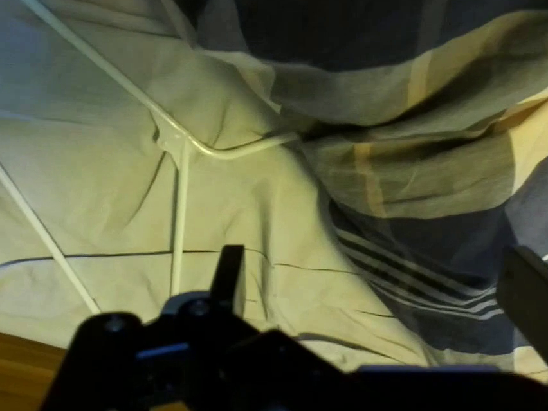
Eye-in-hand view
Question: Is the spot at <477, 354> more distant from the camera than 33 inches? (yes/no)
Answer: No.

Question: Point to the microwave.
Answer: This photo doesn't show any microwave.

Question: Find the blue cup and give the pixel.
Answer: I can't spot any blue cup.

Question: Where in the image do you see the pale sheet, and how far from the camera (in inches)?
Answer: <78, 173>, 13.3 inches

